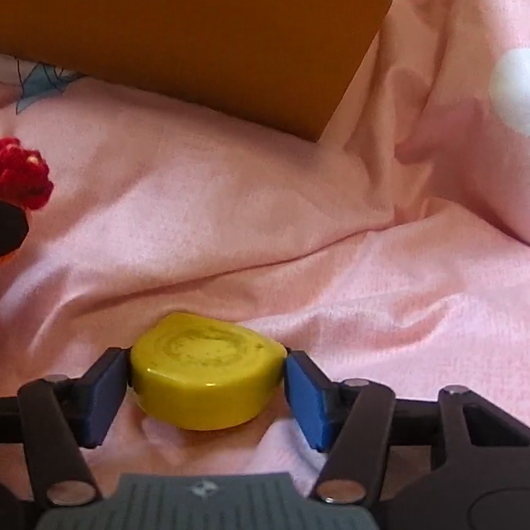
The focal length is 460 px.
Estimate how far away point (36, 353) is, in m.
0.193
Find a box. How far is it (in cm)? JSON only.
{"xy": [261, 35], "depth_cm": 19.6}
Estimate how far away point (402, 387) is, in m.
0.147
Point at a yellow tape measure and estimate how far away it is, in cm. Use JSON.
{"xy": [200, 373], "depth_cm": 12.7}
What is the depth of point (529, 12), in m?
0.196
